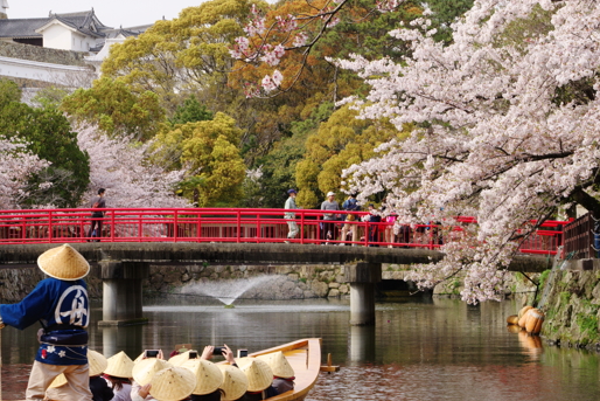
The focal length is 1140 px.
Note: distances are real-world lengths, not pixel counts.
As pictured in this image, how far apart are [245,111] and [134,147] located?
8.30 meters

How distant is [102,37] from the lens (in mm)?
66175

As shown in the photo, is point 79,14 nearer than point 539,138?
No

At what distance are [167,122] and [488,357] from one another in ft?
81.7

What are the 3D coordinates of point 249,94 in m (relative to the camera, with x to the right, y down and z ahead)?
(-0.39, -0.81, 8.59)

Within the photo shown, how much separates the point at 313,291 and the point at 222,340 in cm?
1997

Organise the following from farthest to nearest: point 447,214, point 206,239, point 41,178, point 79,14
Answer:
point 79,14
point 41,178
point 206,239
point 447,214

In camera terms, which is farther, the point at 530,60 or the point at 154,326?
the point at 154,326

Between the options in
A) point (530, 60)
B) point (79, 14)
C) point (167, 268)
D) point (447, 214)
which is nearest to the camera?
point (530, 60)

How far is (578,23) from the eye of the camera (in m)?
17.7

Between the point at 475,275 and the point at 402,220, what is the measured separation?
83.3 inches

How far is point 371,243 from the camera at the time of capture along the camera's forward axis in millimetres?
27069

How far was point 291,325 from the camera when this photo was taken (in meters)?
27.0

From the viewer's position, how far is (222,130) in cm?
4096

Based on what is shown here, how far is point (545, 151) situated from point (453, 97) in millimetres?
2866

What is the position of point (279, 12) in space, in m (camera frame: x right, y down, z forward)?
(-0.77, -7.15, 42.97)

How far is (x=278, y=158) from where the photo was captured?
140 feet

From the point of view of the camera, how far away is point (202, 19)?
158 ft

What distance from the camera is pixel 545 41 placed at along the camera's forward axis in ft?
60.9

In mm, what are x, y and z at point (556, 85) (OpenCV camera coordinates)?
(4100, -1842, 18494)

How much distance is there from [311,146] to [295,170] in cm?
234

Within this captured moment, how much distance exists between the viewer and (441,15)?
40.4 m

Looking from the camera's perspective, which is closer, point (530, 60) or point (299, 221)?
point (530, 60)
